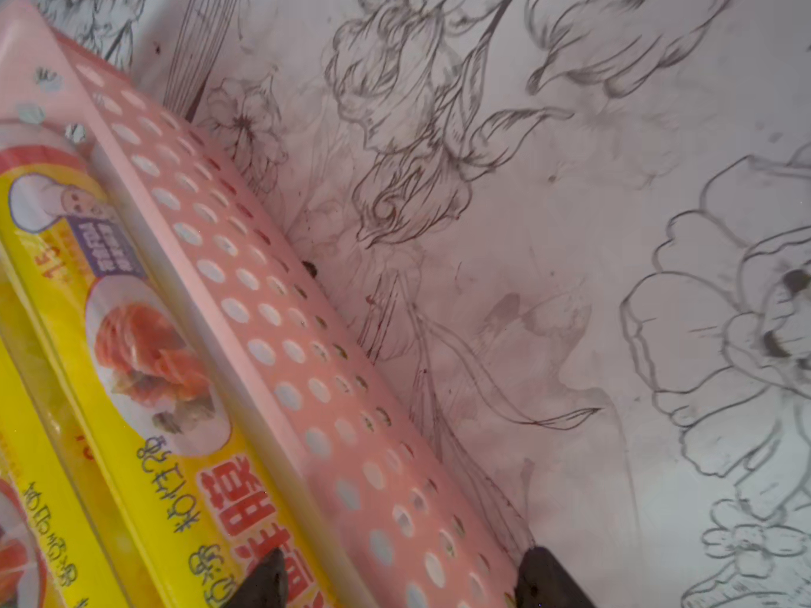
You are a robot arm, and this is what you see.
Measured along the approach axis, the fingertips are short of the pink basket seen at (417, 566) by 0.6 cm.
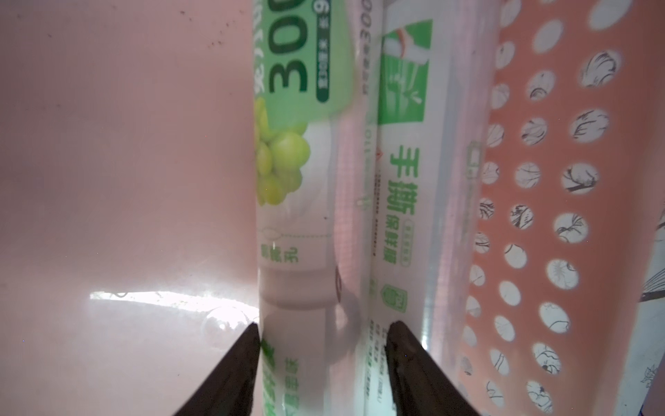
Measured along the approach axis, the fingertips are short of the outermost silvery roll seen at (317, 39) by 1.9 cm.
